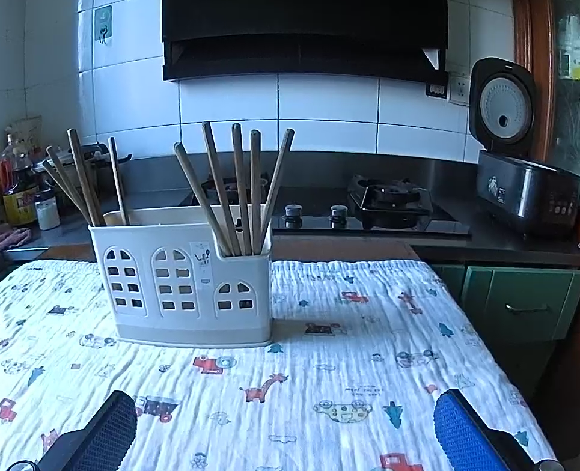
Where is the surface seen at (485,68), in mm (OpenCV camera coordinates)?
(588, -532, 935)

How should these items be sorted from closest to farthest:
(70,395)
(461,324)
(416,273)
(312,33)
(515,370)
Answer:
(70,395) → (461,324) → (416,273) → (515,370) → (312,33)

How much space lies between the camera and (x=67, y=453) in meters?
0.065

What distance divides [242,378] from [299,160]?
0.953 metres

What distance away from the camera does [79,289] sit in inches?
20.38

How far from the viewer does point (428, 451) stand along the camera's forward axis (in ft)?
0.807

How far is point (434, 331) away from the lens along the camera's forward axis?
418mm

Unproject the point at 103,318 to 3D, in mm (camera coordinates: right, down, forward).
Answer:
(-250, 104, 443)

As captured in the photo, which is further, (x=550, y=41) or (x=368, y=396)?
(x=550, y=41)

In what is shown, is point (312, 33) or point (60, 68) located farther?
point (60, 68)

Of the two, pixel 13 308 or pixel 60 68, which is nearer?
pixel 13 308

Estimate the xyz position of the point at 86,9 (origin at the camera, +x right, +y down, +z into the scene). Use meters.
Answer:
(-0.716, -0.862, 1.017)

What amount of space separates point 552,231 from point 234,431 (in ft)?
3.121

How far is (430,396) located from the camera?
0.306 m

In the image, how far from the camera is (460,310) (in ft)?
1.524

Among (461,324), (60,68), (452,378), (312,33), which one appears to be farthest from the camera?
(60,68)

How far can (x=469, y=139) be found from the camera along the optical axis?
3.889 ft

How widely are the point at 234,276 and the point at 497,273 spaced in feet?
2.117

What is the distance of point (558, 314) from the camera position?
2.536 feet

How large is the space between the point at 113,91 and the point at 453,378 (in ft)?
4.270

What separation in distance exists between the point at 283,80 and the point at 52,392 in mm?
1092

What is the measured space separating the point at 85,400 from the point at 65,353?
3.96 inches

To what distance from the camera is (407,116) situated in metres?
1.169
